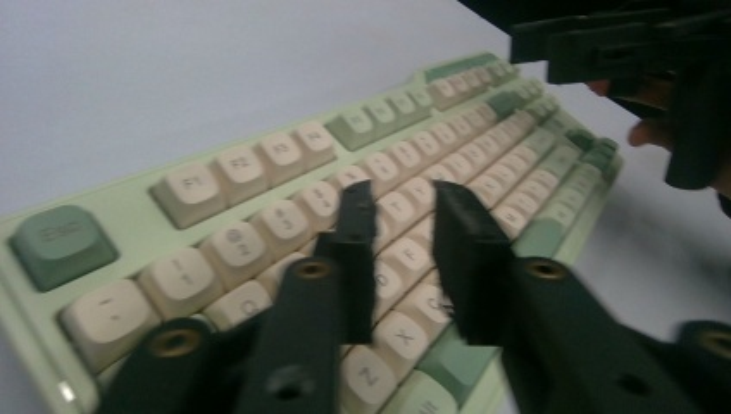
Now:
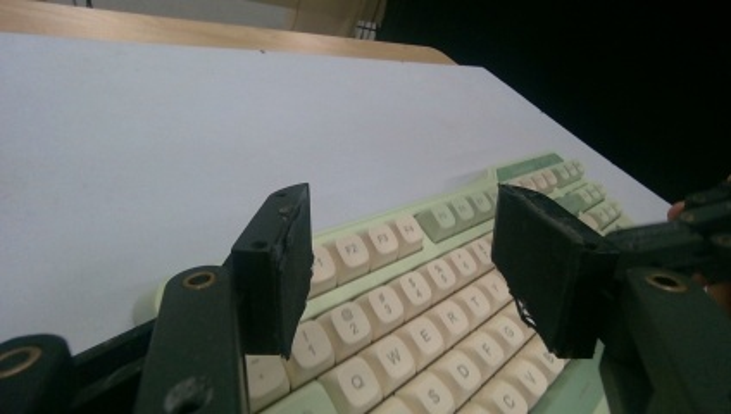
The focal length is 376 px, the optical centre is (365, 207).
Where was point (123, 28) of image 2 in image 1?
out of view
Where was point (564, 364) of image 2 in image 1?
hidden
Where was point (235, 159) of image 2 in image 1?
[110, 87]
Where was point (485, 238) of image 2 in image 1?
[407, 142]
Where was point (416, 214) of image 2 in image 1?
[327, 122]
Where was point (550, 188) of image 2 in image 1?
[484, 87]
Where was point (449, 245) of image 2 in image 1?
[367, 152]
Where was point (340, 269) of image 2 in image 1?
[226, 187]
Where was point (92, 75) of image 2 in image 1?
out of view
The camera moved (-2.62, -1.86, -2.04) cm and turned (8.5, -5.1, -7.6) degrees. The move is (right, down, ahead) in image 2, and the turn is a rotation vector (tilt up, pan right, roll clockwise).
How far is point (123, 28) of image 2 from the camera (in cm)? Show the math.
Match in image 1: out of view, so can't triangulate
Depth ≈ 30.7 cm
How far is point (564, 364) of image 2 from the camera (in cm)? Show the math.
Match in image 1: hidden, so can't triangulate
Depth ≈ 17.3 cm
